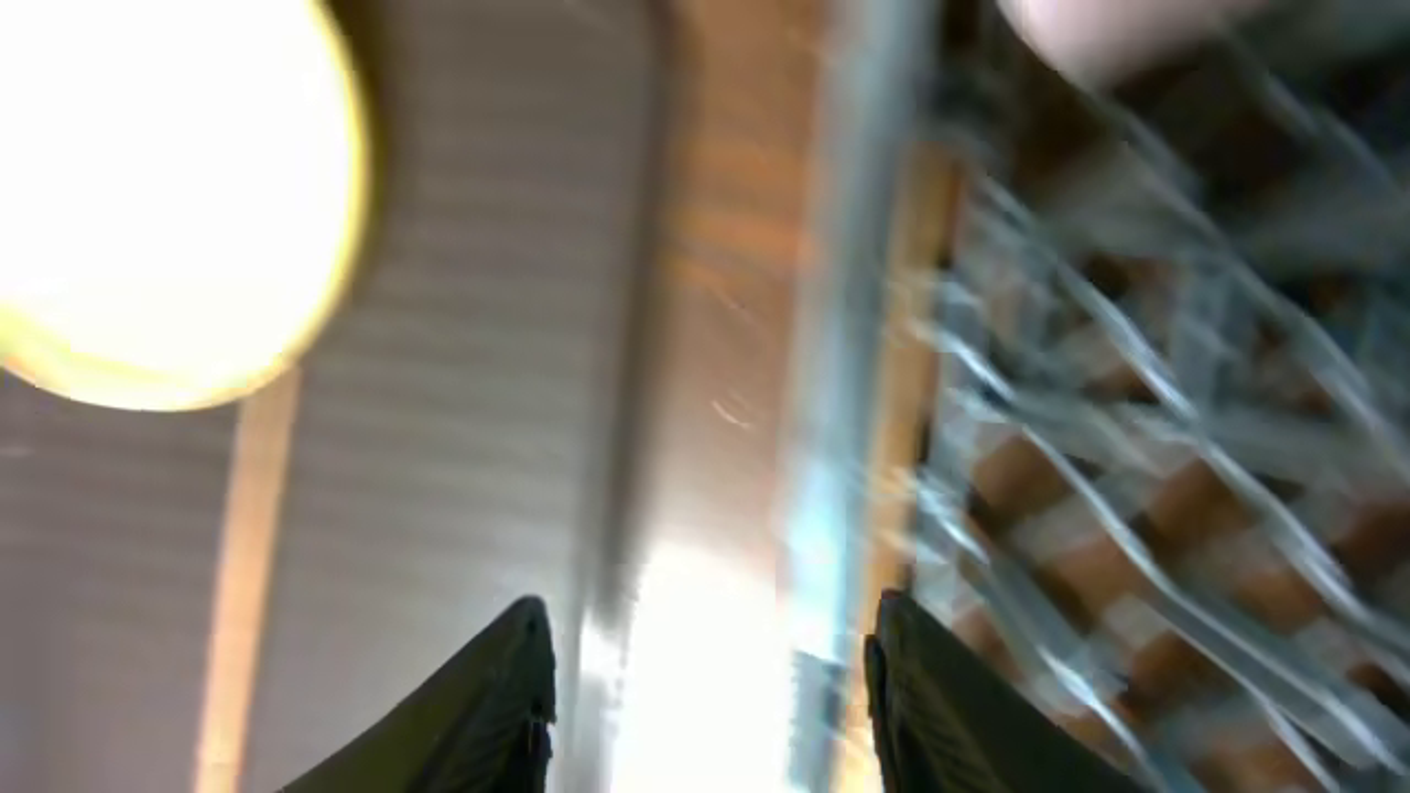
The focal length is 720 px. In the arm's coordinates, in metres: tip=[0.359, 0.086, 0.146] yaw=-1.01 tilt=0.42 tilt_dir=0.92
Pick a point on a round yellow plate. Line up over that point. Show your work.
Round yellow plate: at (183, 131)
Spot straight below the gripper: (769, 477)
Gap right in the picture ≈ -0.225 m
Gap up in the picture ≈ 0.128 m
Picture right, in the arm's axes = (cos(yaw), sin(yaw)) = (cos(-1.01), sin(-1.01)) = (0.532, -0.847)
Picture up, in the arm's axes = (-sin(yaw), cos(yaw)) = (0.847, 0.532)
Move = gap right × picture right + gap up × picture up = -0.225 × (0.532, -0.847) + 0.128 × (0.847, 0.532) = (-0.011, 0.259) m
Target = tip + move = (0.359, 0.086) + (-0.011, 0.259) = (0.348, 0.345) m
Distance to move = √((-0.011)² + 0.259²) = 0.259 m
Already lined up (within 0.02 m)? 0.259 ≥ 0.02, so no
